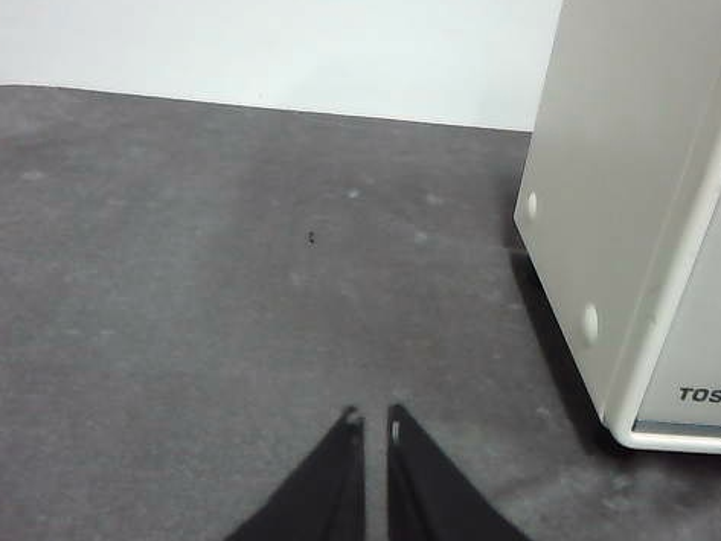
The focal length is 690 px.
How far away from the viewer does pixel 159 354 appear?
0.340 metres

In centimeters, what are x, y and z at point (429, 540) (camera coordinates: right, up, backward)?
(0.8, -3.0, -7.8)

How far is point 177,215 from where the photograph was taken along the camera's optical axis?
1.541 feet

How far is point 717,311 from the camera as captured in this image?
0.810 feet

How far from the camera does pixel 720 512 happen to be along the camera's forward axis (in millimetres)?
285

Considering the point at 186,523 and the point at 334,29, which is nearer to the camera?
the point at 186,523

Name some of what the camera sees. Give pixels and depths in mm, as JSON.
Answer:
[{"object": "oven", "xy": [686, 200], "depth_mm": 230}]

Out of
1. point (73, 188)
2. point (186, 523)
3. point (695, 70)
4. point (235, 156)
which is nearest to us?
point (695, 70)

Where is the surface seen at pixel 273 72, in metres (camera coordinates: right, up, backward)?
(-0.085, 0.194, -0.677)

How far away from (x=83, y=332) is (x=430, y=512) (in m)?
0.303

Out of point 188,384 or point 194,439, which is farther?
point 188,384

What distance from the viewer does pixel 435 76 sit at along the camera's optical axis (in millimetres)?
680

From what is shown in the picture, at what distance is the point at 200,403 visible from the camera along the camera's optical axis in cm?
31.4

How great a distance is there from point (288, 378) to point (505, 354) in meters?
0.117

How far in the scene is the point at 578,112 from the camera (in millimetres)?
338

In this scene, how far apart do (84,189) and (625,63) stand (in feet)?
1.208

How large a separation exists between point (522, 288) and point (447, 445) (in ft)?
0.505

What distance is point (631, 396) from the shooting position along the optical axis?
10.52 inches
